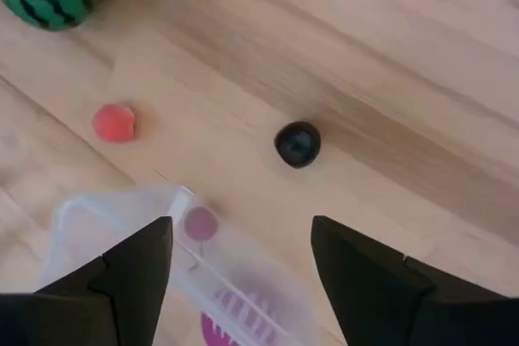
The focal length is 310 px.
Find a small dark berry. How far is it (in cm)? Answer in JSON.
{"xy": [297, 144], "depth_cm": 17.5}
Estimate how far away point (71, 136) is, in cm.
28.7
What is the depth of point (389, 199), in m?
0.18
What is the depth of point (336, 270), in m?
0.09
